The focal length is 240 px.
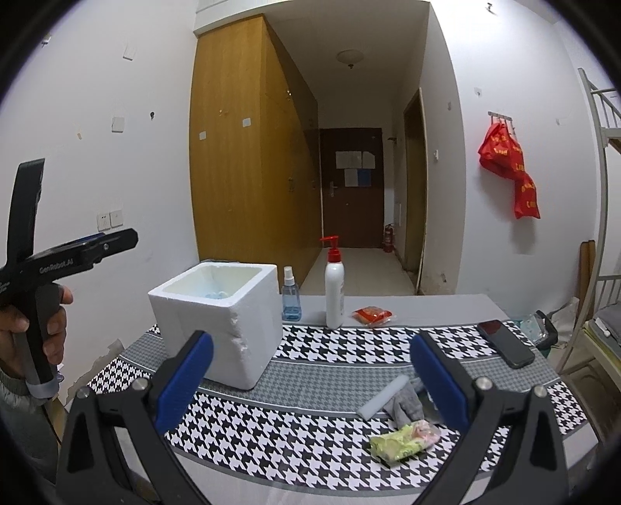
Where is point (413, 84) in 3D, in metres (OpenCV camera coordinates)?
(1.065, -1.871, 1.782)

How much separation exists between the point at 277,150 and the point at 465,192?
1.378 m

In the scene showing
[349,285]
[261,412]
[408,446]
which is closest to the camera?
[408,446]

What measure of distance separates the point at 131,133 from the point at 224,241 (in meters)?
1.022

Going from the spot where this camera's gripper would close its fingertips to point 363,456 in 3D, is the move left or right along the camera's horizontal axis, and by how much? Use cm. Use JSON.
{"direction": "right", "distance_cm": 6.4}

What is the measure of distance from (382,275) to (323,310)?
2380 mm

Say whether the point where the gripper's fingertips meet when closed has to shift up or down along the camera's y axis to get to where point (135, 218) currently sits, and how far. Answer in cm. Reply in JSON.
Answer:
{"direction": "up", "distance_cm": 29.9}

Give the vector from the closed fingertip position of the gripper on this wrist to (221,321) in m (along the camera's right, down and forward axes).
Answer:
(-0.122, 0.040, 0.170)

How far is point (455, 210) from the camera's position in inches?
52.45

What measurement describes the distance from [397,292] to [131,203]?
95.50 inches

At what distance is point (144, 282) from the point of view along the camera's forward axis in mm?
1163

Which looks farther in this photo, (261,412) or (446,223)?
(446,223)

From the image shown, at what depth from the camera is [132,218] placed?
104.3 centimetres

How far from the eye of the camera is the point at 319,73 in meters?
2.324

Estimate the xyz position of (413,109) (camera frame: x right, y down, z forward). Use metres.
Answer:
(1.104, -1.675, 1.996)

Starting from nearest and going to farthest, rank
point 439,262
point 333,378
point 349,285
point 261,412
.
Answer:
point 261,412 < point 333,378 < point 439,262 < point 349,285

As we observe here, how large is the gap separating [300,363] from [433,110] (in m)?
2.009

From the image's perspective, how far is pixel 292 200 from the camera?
220.3cm

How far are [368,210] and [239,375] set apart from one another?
3.813 m

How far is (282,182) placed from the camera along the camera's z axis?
187.1 cm

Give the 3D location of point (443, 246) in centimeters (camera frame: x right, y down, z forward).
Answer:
(99.2, -13.2, 159.0)

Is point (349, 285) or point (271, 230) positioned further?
point (349, 285)

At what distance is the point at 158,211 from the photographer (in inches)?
49.32

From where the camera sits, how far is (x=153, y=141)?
109.5cm

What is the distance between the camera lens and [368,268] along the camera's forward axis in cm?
310.7

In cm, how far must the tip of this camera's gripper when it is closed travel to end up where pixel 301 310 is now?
45.5

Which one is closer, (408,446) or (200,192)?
(408,446)
